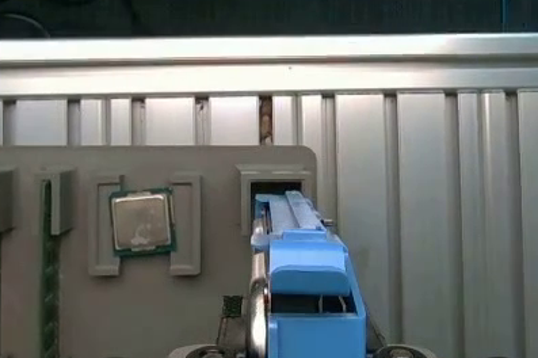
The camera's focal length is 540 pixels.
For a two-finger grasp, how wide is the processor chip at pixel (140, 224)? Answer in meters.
0.036 meters.
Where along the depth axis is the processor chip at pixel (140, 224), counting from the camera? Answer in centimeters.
31.2 centimeters.
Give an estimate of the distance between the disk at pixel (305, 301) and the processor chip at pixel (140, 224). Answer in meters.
0.209 meters.
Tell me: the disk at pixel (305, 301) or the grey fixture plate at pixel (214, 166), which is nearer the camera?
The disk.
